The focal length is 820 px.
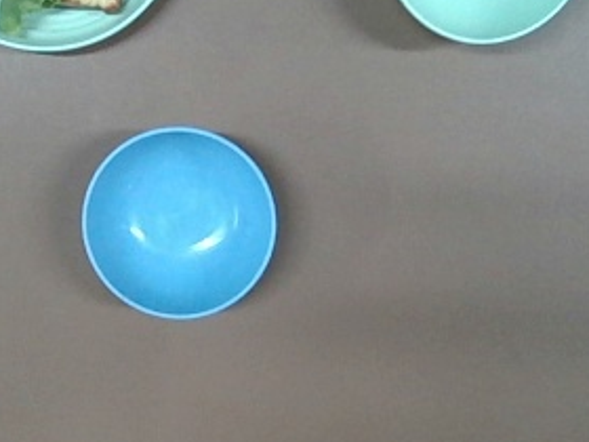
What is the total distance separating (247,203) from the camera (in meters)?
0.593

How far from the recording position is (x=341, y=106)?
613mm

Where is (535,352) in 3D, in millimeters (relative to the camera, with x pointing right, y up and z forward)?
(186, -103, 657)

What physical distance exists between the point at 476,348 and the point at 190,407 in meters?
0.229

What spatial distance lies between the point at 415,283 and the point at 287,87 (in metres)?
0.179

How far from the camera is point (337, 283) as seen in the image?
0.636m

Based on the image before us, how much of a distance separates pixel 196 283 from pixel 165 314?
3.6cm

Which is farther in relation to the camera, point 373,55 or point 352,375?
point 352,375

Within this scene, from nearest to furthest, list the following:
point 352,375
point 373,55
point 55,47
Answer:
point 55,47, point 373,55, point 352,375

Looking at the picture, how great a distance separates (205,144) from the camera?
58.1 cm

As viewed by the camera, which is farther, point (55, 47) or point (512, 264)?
point (512, 264)

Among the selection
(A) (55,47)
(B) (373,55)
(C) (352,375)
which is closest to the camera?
(A) (55,47)

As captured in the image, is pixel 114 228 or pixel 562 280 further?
pixel 562 280

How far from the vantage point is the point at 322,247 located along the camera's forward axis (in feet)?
2.069

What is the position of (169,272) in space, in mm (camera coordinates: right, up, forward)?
(-94, -39, 602)

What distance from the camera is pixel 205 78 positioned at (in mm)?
601

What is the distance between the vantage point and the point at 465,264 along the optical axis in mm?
641

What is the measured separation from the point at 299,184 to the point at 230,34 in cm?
12.2

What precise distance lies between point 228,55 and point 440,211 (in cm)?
19.8

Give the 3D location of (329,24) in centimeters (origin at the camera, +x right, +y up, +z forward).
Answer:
(2.4, 14.2, 60.1)

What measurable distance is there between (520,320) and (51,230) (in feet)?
1.210

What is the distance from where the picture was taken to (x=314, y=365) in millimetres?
645

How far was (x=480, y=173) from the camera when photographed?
630 millimetres
